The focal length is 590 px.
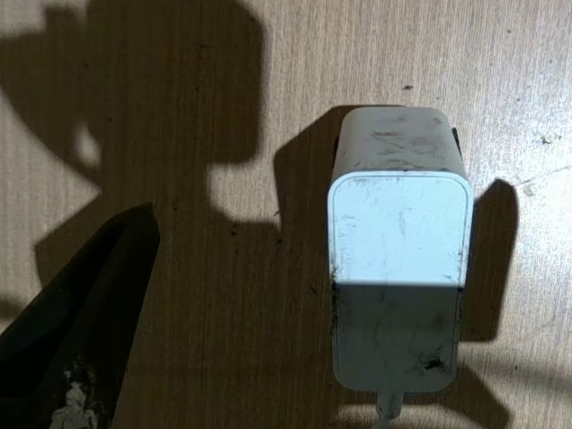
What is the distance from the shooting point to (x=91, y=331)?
0.088 m

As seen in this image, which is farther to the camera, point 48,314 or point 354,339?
point 354,339

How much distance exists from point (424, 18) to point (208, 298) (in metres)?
0.102

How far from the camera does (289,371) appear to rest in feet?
0.593

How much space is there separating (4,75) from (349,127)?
0.108m

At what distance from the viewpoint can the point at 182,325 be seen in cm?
18.4

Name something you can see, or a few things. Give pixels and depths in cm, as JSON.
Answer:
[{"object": "adapter", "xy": [399, 272], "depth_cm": 11.7}]

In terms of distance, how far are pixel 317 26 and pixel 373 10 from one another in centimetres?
1.6

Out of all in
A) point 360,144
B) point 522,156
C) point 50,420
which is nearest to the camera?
point 50,420

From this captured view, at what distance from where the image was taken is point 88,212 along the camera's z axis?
0.598 ft

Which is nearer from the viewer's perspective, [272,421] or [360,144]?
[360,144]

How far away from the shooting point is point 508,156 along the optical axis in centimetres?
16.1

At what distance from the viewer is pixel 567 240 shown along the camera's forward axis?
162 millimetres

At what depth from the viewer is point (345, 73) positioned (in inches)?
6.47

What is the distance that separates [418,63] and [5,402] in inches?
5.12

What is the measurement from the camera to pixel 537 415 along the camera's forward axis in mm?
172

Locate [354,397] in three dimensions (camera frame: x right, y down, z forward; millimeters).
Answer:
(22, 58, 180)

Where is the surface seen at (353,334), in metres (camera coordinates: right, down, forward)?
(0.014, 0.026, 0.123)
